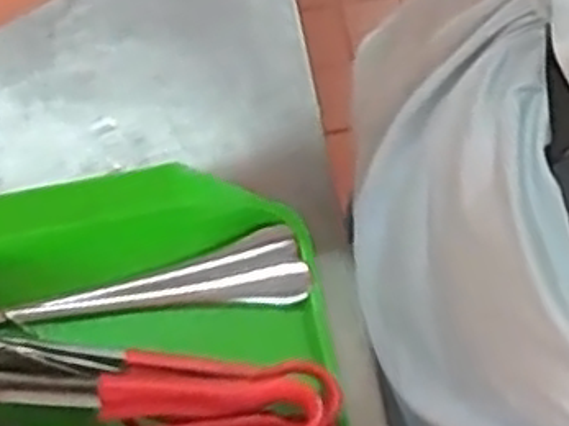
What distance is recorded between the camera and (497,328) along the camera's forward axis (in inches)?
16.60

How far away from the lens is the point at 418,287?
1.580 feet

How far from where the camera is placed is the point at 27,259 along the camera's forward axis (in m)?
0.560

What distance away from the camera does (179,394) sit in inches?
19.50

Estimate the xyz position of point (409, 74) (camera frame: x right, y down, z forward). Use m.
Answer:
(0.060, -0.067, 0.490)

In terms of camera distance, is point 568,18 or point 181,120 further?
point 181,120

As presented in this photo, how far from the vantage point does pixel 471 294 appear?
0.434 m

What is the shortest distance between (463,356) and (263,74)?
0.240m

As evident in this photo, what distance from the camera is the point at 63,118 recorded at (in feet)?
1.988

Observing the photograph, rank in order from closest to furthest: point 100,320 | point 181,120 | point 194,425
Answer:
point 194,425 < point 100,320 < point 181,120

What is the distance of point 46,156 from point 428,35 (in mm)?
250

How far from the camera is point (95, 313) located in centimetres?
55.6

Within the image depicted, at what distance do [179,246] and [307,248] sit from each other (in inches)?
2.91

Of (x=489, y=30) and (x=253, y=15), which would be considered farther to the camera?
(x=253, y=15)

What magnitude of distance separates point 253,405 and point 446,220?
5.59 inches

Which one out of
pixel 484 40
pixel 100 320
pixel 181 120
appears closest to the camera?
pixel 484 40

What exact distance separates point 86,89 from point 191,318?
0.534 feet

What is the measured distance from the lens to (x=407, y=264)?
0.485 meters

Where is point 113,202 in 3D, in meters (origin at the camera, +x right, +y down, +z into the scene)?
(-0.098, -0.006, 0.565)

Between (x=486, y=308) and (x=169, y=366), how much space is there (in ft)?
0.545

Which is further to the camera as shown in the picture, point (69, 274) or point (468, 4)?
point (69, 274)

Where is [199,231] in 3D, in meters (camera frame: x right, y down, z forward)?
(-0.050, 0.011, 0.574)

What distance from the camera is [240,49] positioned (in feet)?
2.043
